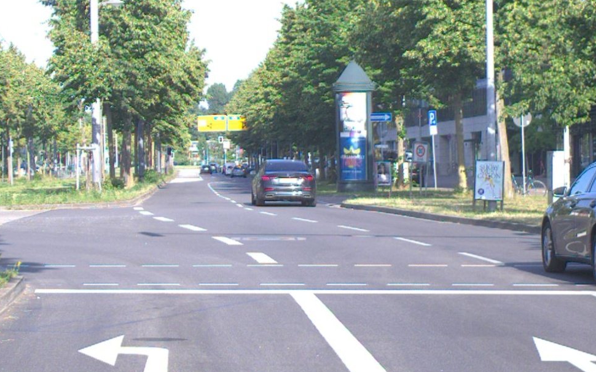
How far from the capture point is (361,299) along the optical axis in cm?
2147

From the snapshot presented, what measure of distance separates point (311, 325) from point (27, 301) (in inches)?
131

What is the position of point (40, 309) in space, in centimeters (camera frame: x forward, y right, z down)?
(1970, -242, 115)

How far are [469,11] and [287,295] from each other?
35346mm

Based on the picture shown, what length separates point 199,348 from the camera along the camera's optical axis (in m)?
16.1

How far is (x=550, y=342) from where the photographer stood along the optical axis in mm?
16874

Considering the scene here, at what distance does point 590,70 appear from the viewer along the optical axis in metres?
48.7

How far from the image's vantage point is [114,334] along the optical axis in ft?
56.2

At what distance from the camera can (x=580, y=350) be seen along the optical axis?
53.3 ft

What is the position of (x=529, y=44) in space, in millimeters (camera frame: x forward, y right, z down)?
(48656, 5305, -3229)

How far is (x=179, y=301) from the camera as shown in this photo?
2104 centimetres

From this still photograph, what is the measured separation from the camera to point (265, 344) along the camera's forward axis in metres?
16.3

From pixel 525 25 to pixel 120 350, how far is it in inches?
1623

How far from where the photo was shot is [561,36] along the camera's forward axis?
4924 cm

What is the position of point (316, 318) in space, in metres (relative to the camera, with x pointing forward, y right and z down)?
(18.79, 0.16, 1.17)
